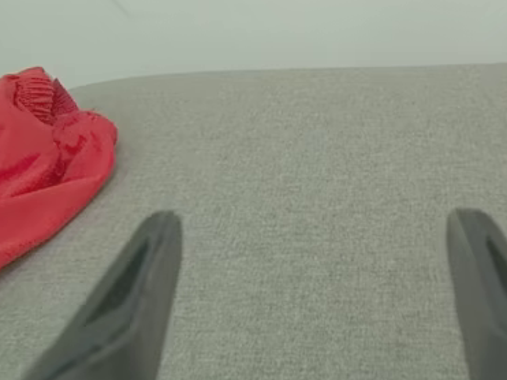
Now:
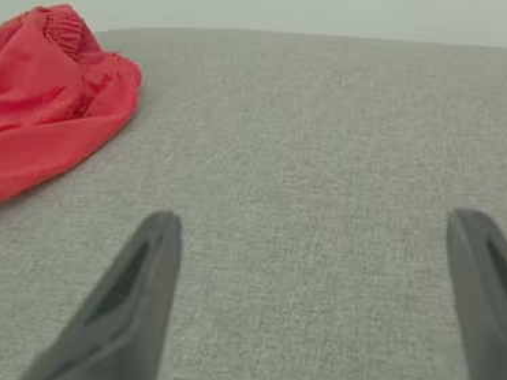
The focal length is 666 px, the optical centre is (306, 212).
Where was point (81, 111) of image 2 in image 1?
[58, 176]
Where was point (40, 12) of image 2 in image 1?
[9, 80]
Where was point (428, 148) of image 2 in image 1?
[409, 181]
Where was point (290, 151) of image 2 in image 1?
[270, 198]
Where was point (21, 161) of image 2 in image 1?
out of view
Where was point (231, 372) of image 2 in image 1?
out of view
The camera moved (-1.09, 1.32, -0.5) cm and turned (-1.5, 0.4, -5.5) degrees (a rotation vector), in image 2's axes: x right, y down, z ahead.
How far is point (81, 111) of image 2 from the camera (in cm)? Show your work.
In image 1: (58, 176)
Lens distortion: small
Corrected for the turn = (58, 176) rotated by (1.5, -0.4, 5.5) degrees = (58, 134)
Parallax in x = 58 - 81 = -23 px
Pixels from centre = 58 - 306 = -248 px
Depth = (focal length * move right - pixels from centre * move ahead) / parallax = (666 * (-1.09) - (-248) * (-0.5)) / (-23) = (-725.94 - 124) / (-23) = -849.94 / (-23) = 37.0 cm
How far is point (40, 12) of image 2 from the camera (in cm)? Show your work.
In image 1: (9, 80)
Lens distortion: small
Corrected for the turn = (9, 80) rotated by (1.5, -0.4, 5.5) degrees = (17, 33)
Parallax in x = 17 - 40 = -23 px
Pixels from centre = 17 - 306 = -289 px
Depth = (focal length * move right - pixels from centre * move ahead) / parallax = (666 * (-1.09) - (-289) * (-0.5)) / (-23) = (-725.94 - 144.5) / (-23) = -870.44 / (-23) = 37.8 cm
